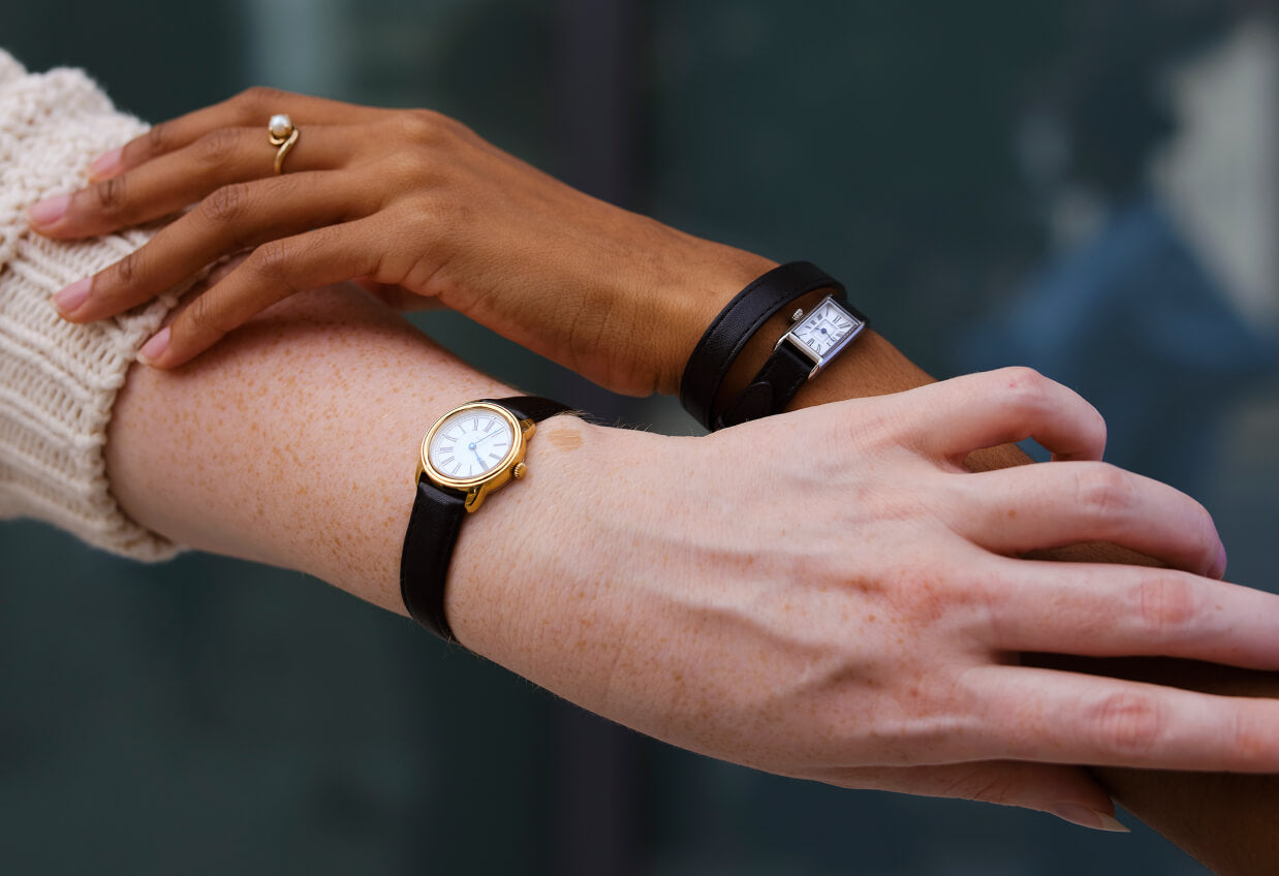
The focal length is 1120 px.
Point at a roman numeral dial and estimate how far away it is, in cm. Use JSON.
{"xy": [471, 444], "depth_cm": 23.5}
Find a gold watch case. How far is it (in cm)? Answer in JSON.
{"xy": [494, 473], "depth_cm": 23.0}
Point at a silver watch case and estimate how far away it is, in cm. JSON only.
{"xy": [834, 348], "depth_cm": 27.7}
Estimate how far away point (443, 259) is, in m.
0.274
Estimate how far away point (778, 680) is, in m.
0.214
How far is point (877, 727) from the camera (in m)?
0.210
